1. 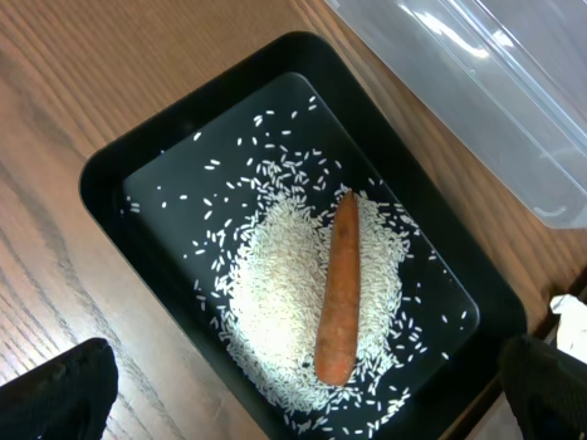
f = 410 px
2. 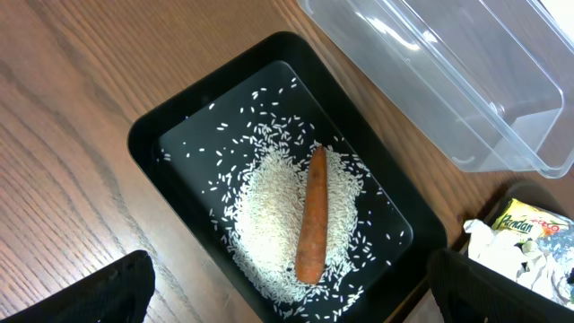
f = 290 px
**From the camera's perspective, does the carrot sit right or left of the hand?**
right

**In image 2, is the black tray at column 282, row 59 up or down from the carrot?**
up

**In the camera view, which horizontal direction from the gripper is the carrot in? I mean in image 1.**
right

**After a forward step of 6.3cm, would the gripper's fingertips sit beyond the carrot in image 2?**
no

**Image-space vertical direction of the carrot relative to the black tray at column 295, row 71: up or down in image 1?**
down

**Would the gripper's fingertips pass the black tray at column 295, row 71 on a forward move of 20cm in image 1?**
no

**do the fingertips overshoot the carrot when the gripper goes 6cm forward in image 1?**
no

